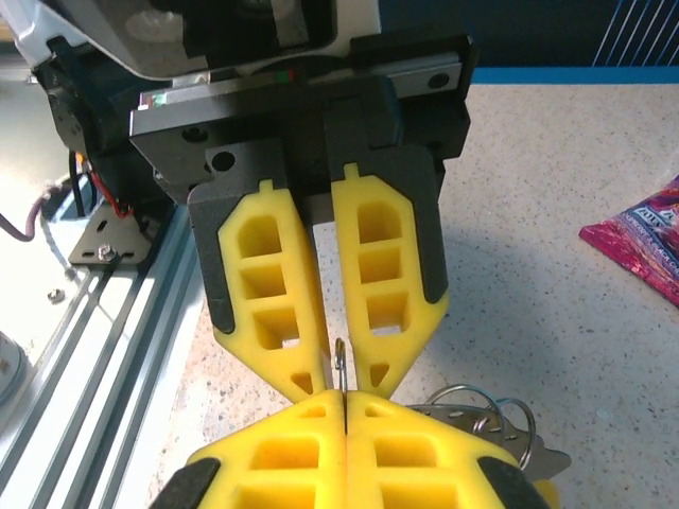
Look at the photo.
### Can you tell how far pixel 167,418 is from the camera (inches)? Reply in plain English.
The z-distance from the camera to pixel 167,418 is 10.6 in.

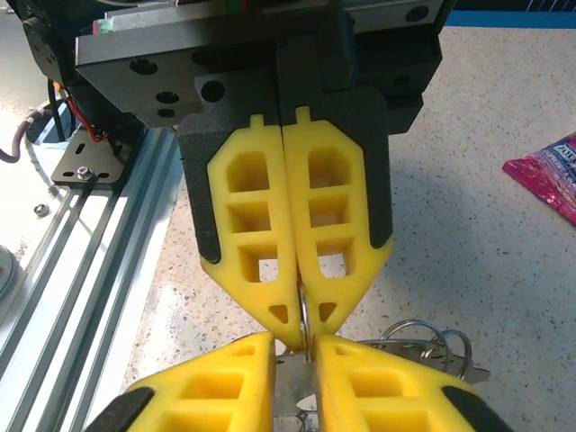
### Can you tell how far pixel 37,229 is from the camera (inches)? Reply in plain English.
The z-distance from the camera to pixel 37,229 is 12.2 in.

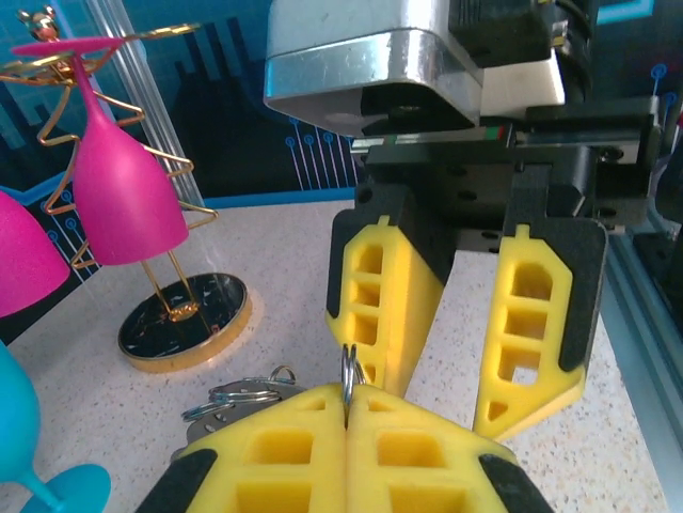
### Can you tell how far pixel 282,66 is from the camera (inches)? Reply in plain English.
The z-distance from the camera to pixel 282,66 is 3.6 in.

